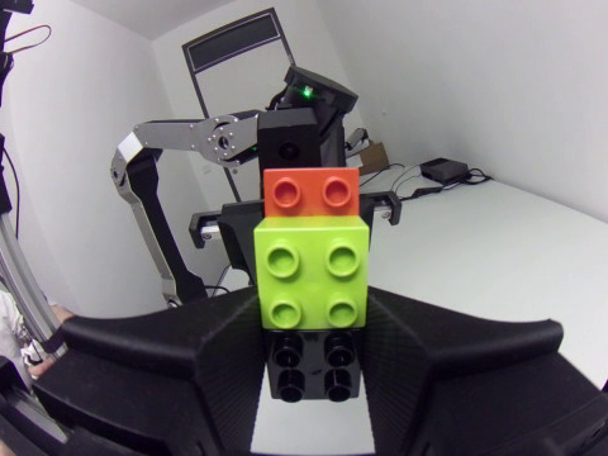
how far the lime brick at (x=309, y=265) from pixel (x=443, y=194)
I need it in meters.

0.971 meters

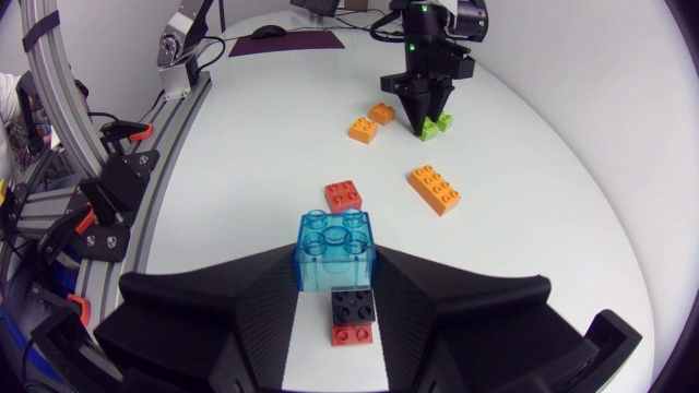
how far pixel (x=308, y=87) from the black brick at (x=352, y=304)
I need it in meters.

0.420 meters

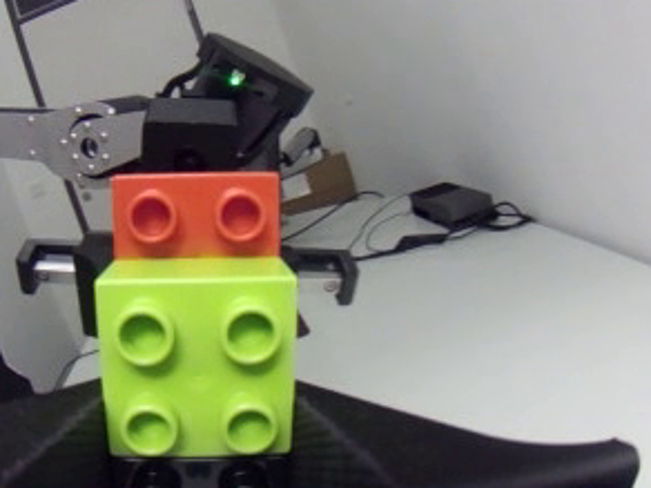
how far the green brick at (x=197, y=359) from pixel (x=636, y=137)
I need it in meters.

0.782 meters

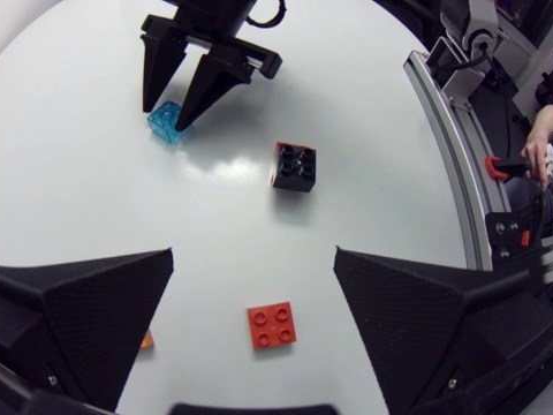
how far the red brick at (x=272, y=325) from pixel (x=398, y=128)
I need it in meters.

0.264 meters

